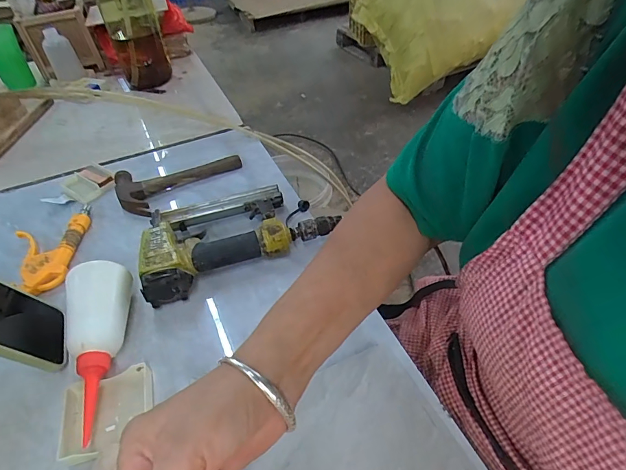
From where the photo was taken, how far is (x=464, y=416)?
0.332 meters

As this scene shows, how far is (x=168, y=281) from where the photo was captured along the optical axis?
41.4 centimetres

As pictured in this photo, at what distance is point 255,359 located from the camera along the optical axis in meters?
0.218

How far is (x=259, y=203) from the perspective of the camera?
0.516 m

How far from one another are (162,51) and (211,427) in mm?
865

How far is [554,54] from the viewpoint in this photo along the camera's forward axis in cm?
19.9

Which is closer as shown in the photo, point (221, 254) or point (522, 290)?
point (522, 290)

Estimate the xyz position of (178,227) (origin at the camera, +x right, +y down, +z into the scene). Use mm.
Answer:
(-176, -8, 504)

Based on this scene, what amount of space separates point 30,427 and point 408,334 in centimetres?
38.7

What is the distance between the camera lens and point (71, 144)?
70.1cm

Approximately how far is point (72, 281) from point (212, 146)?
1.235 ft

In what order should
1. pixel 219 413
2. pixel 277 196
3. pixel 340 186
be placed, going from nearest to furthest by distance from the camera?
1. pixel 219 413
2. pixel 277 196
3. pixel 340 186

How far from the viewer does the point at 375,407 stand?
338mm

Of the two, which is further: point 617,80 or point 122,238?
point 122,238

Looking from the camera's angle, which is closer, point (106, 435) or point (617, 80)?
point (617, 80)

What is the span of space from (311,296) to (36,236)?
1.592 feet

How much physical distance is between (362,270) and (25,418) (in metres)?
0.350

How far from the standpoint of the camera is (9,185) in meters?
0.625

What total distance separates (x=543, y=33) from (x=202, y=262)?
36.8 cm

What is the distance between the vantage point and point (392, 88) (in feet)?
6.727

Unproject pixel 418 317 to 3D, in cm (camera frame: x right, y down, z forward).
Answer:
(12.4, 9.9, 46.1)

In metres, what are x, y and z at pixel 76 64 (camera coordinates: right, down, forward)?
(-0.519, -0.370, 0.864)

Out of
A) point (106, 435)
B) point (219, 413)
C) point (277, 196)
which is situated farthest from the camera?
point (277, 196)
